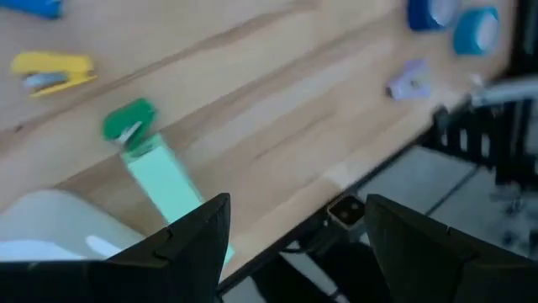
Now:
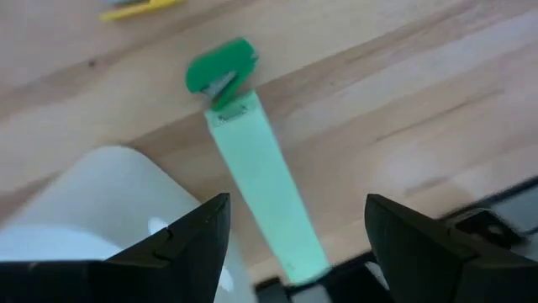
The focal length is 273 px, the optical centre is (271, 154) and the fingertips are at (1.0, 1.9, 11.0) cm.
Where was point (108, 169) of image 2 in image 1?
[42, 206]
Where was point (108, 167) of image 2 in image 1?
[42, 205]
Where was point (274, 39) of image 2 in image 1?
[167, 96]
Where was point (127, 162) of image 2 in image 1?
[57, 201]
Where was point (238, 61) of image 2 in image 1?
[141, 115]
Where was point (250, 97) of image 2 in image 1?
[155, 138]
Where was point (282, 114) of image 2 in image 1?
[185, 146]
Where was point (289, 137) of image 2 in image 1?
[192, 163]
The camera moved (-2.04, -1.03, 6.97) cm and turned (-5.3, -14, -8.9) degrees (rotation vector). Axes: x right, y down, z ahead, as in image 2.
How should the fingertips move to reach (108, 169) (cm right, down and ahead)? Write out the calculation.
Match in image 1: (42, 206)
Lens distortion: small
Corrected for the turn = (42, 206) rotated by (5.3, 14, 8.9) degrees = (136, 149)
Parallax in x = 136 − 108 = 28 px
Pixels from centre = 136 − 271 = -135 px
Depth = (focal length × move right − pixels from centre × move ahead) ÷ parallax = (273 × (-2.04) − (-135) × 6.97) ÷ 28 = (-556.92 − (-940.95)) ÷ 28 = 384.03 ÷ 28 = 13.7 cm
Right of the camera = (x − centre x) × depth ÷ focal length = (108 − 271) × 13.7 ÷ 273 = -8.2 cm
Down from the camera = (y − centre y) × depth ÷ focal length = (169 − 154) × 13.7 ÷ 273 = 0.8 cm
Offset = (right, down, depth) − fingertips = (-8.2, 0.8, 13.7) − (1.0, 1.9, 11.0) = (-9.2, -1.1, 2.7) cm
Would closing now pinch that exact spot? no
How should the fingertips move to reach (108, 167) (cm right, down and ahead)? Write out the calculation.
Match in image 1: (42, 205)
Lens distortion: small
Corrected for the turn = (42, 205) rotated by (5.3, 14, 8.9) degrees = (136, 148)
Parallax in x = 136 − 108 = 28 px
Pixels from centre = 136 − 271 = -135 px
Depth = (focal length × move right − pixels from centre × move ahead) ÷ parallax = (273 × (-2.04) − (-135) × 6.97) ÷ 28 = (-556.92 − (-940.95)) ÷ 28 = 384.03 ÷ 28 = 13.7 cm
Right of the camera = (x − centre x) × depth ÷ focal length = (108 − 271) × 13.7 ÷ 273 = -8.2 cm
Down from the camera = (y − centre y) × depth ÷ focal length = (167 − 154) × 13.7 ÷ 273 = 0.7 cm
Offset = (right, down, depth) − fingertips = (-8.2, 0.7, 13.7) − (1.0, 1.9, 11.0) = (-9.2, -1.2, 2.7) cm
Would closing now pinch that exact spot? no
